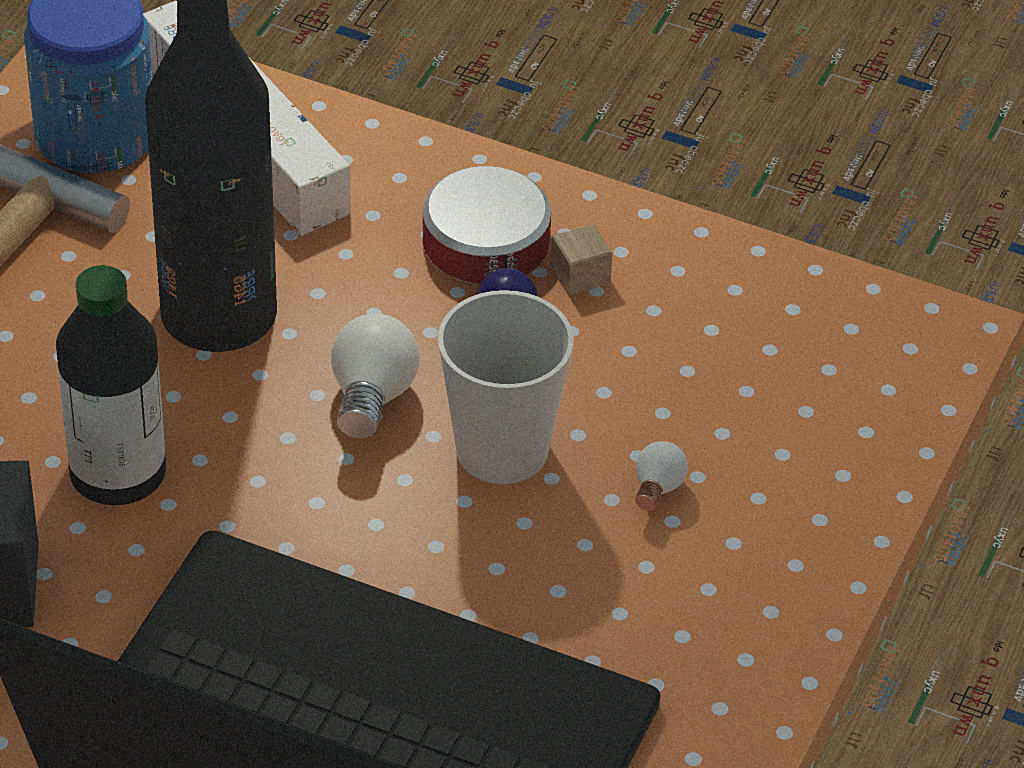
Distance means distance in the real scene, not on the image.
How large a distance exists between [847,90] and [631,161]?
242 mm

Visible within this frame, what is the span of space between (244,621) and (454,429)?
18.8cm

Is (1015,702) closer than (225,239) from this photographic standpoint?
No

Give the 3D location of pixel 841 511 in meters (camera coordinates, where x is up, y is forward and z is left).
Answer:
(-0.079, 2.138, -0.205)

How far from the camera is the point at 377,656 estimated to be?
2.035 meters

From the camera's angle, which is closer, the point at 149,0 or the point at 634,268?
the point at 634,268

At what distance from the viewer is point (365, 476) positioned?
214.9cm

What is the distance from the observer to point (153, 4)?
136.56 inches

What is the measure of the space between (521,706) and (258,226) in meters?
0.362

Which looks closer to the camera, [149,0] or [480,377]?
[480,377]

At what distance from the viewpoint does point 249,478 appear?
214.5cm

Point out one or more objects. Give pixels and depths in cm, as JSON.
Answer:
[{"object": "cup", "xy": [504, 381], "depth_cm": 216.4}]

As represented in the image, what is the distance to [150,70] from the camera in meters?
2.305

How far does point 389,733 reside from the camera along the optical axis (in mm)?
1996

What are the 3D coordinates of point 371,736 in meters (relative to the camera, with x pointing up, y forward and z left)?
(-0.204, 1.993, 0.081)

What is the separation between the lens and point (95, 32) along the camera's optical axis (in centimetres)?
226.0

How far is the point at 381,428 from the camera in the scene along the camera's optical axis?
2177 millimetres

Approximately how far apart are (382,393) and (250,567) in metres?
0.150
